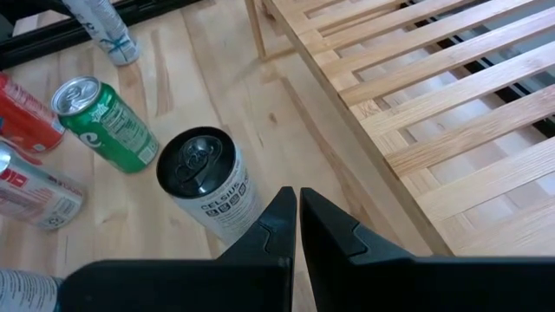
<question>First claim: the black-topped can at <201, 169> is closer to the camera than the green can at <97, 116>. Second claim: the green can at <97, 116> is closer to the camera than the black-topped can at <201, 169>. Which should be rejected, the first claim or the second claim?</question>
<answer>the second claim</answer>
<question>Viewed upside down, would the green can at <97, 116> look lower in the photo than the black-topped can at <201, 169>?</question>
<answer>yes</answer>
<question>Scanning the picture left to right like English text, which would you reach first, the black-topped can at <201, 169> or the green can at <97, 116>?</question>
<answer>the green can</answer>
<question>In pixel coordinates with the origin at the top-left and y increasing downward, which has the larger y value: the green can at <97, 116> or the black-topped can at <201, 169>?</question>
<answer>the black-topped can</answer>
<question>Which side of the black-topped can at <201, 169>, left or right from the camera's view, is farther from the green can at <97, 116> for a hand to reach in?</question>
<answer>right</answer>
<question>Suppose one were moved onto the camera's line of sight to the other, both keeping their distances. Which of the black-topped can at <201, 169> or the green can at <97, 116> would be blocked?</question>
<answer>the green can</answer>
